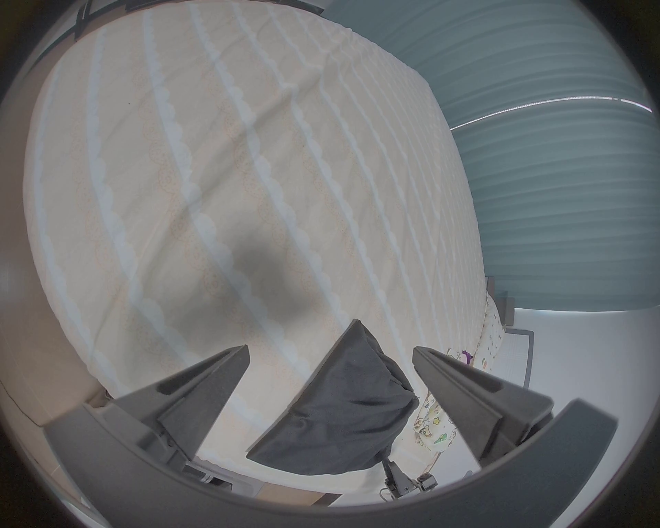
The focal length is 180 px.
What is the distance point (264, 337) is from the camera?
0.521 ft

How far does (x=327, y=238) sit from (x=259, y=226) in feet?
0.259

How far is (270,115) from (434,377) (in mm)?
263

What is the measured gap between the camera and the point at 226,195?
0.140 metres

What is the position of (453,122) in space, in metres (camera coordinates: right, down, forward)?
(0.892, -1.012, 0.891)

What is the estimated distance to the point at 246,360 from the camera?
8.9 cm

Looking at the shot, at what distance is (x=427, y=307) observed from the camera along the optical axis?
377mm

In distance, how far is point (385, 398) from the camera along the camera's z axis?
0.250 metres

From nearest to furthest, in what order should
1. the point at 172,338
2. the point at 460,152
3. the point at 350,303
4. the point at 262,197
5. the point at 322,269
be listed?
the point at 172,338
the point at 262,197
the point at 322,269
the point at 350,303
the point at 460,152

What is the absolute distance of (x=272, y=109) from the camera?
158 millimetres

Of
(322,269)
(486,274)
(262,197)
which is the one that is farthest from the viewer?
(486,274)

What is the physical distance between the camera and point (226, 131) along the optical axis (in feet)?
0.434

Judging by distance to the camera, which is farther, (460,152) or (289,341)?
(460,152)

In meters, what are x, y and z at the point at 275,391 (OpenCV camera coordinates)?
(-0.056, 0.136, 0.161)

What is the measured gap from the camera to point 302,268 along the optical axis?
0.611ft

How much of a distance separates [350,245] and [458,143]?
1.462m

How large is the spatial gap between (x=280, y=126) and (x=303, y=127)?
3.2 cm

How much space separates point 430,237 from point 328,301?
32.0 cm

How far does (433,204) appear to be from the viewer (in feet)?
1.353

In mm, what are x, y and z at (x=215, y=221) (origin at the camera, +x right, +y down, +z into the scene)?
(-97, -36, 135)

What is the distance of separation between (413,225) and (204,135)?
1.170 ft

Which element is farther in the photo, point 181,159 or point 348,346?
point 348,346

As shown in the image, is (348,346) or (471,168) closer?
(348,346)
